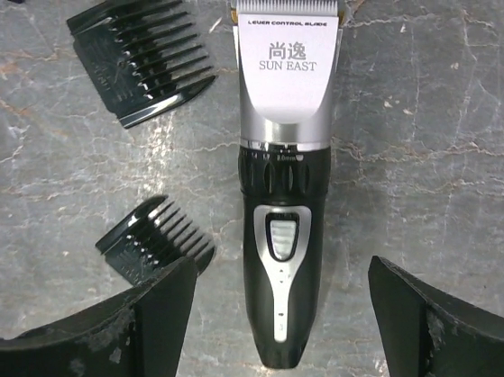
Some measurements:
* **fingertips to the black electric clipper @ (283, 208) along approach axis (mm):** 16
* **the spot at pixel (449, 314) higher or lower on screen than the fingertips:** lower
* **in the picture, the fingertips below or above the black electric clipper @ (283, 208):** below
